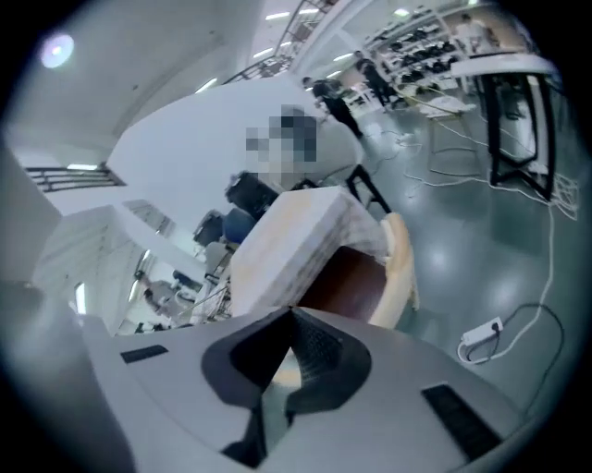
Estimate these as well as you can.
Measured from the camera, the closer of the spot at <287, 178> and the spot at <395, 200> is the spot at <395, 200>.
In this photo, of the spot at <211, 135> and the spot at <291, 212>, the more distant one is the spot at <211, 135>.
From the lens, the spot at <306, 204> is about 1.8 feet away.
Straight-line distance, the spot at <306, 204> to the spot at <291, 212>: 0.3 feet.
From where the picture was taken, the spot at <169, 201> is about 6.8 feet away.
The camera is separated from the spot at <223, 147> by 7.0 feet.
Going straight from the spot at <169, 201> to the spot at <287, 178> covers 7.5 feet.
